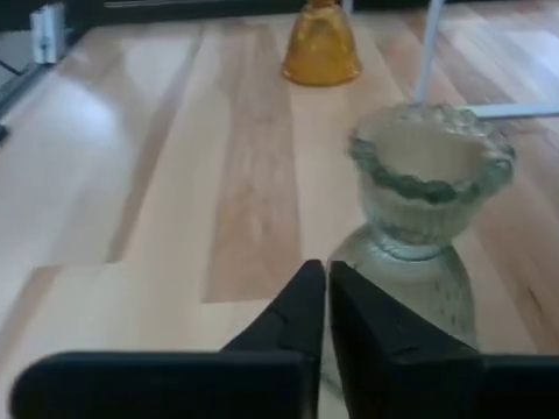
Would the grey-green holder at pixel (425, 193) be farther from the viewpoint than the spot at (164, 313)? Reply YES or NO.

NO

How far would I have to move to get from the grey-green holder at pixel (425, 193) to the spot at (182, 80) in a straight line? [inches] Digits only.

11.8

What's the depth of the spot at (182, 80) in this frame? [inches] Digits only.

13.3

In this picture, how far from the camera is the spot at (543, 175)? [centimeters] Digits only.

21.3

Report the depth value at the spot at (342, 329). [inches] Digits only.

3.3

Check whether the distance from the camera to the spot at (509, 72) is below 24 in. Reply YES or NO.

YES

